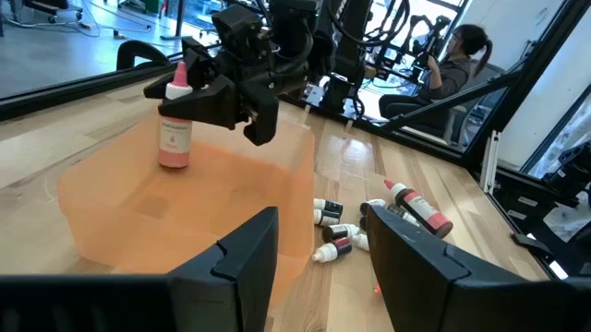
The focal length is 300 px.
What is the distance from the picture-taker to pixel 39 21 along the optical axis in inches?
118.52

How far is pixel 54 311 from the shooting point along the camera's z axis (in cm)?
3.5

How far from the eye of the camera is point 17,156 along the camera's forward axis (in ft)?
0.980

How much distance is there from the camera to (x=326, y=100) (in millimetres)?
722

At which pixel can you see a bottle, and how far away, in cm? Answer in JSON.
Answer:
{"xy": [174, 134], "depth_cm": 32.9}

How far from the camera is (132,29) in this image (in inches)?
139.91

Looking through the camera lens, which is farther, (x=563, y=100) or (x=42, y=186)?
(x=563, y=100)

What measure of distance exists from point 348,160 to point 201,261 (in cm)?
50.0

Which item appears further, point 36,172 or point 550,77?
point 550,77

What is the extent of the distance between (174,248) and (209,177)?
17.0cm

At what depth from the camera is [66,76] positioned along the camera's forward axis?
7.500 feet

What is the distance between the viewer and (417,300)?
0.070 metres

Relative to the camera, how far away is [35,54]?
7.938ft

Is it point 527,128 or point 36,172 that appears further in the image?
point 527,128

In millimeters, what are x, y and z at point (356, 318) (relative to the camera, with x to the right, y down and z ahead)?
(53, 132, 263)

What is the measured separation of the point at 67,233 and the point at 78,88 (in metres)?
0.283

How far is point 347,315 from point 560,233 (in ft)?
9.332

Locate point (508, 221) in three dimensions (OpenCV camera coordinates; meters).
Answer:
(0.385, 0.096, 0.541)
